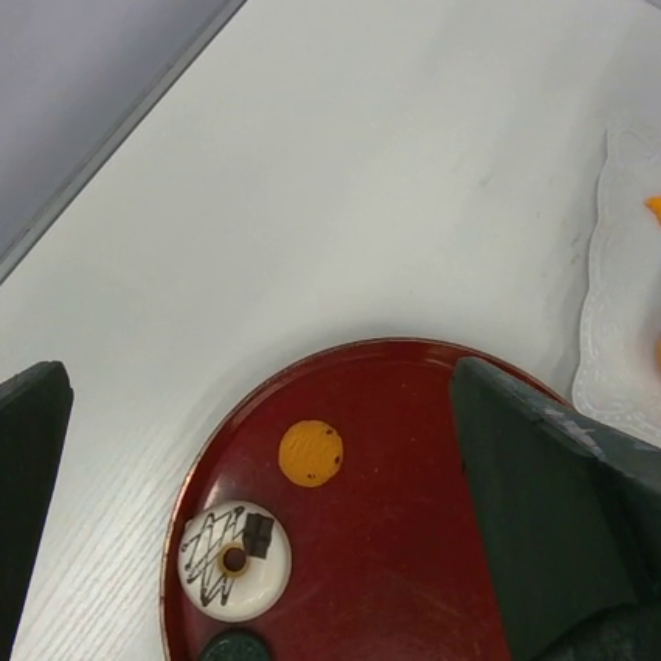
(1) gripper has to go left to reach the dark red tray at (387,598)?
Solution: no
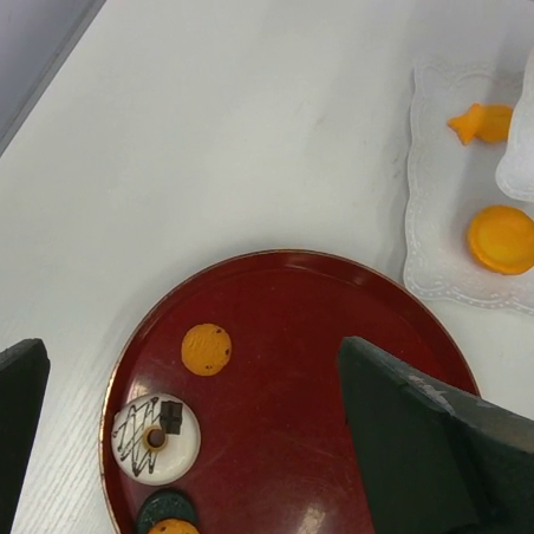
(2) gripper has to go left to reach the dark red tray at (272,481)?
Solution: no
